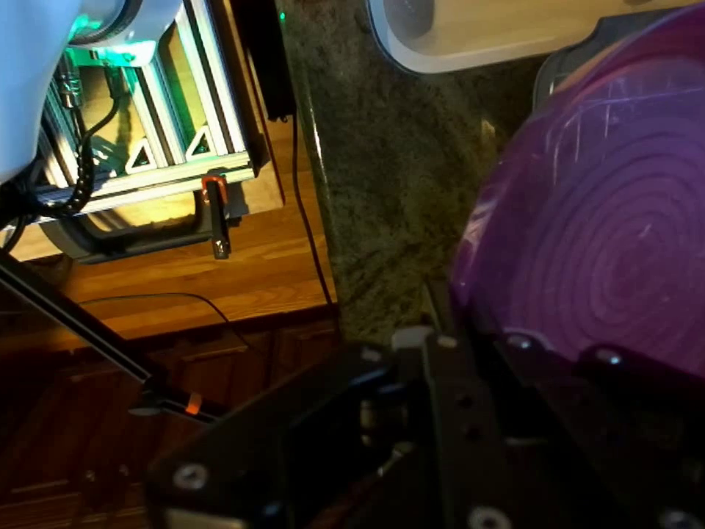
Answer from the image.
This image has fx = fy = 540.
Q1. Give the range difference of point 22,436 relative to point 22,142.
A1. Roughly 107.3 centimeters

Q2. Ranking point 219,371 and point 485,106 by distance from the camera, which comes out farther?
A2. Point 219,371

Q3. depth check: point 200,350 beyond point 83,178? Write 1 for yes and 0 for no.
A3. 1

